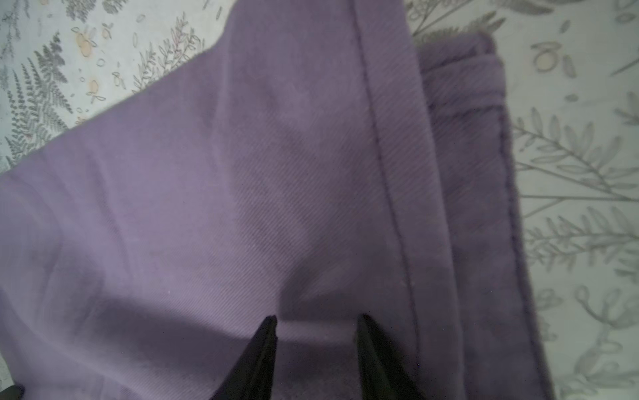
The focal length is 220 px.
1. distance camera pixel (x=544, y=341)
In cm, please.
8.5 cm.
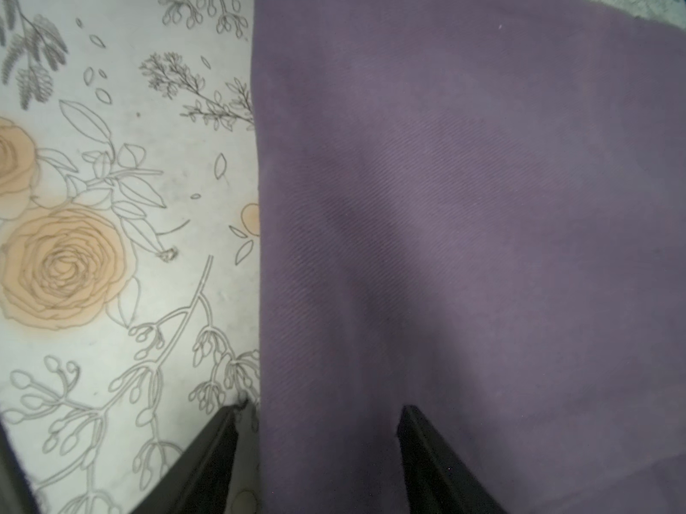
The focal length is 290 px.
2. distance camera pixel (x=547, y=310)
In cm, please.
12.4 cm.
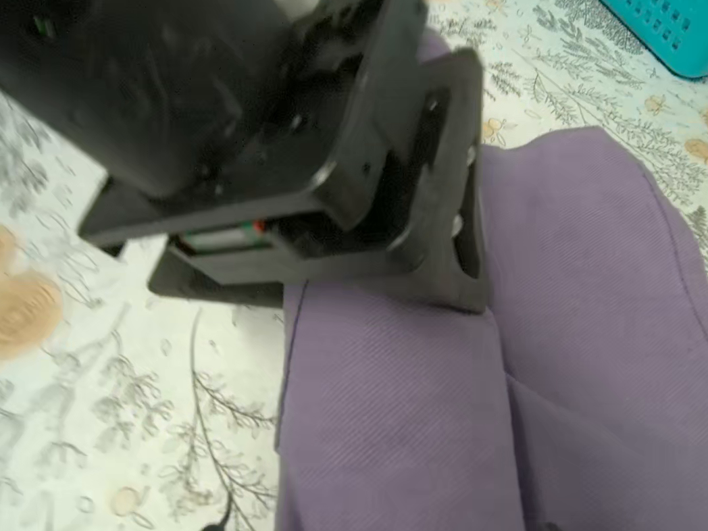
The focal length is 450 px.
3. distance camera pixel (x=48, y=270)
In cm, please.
22.3 cm.
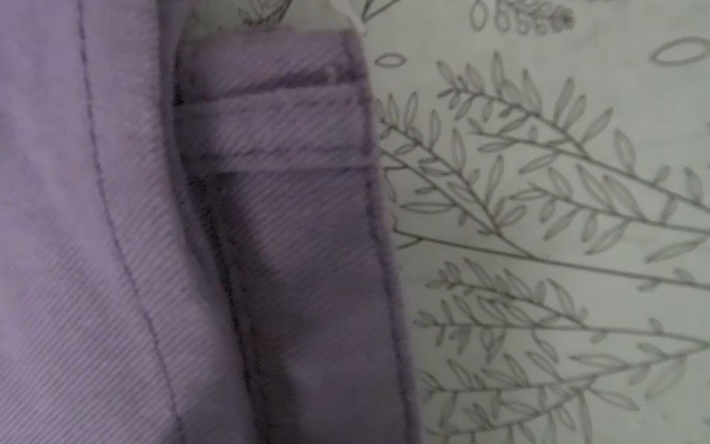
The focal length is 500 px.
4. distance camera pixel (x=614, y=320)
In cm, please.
10.3 cm.
